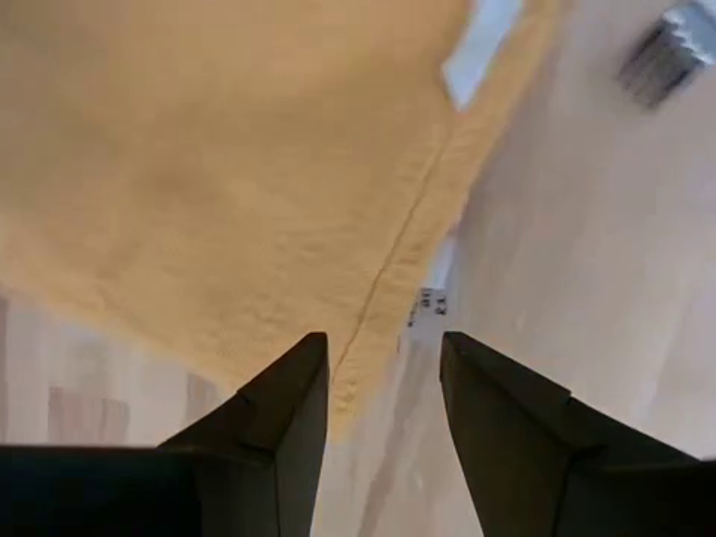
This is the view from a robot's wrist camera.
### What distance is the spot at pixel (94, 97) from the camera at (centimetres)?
21.4 centimetres, roughly.

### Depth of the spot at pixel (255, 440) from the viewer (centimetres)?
About 5.9 centimetres from the camera.

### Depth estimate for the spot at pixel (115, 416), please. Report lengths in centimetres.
Around 24.5 centimetres.

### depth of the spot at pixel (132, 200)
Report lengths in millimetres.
Estimated at 225 millimetres.

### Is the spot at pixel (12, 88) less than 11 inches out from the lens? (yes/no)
yes

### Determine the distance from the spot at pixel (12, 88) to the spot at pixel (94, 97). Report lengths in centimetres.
Roughly 3.8 centimetres in a straight line.

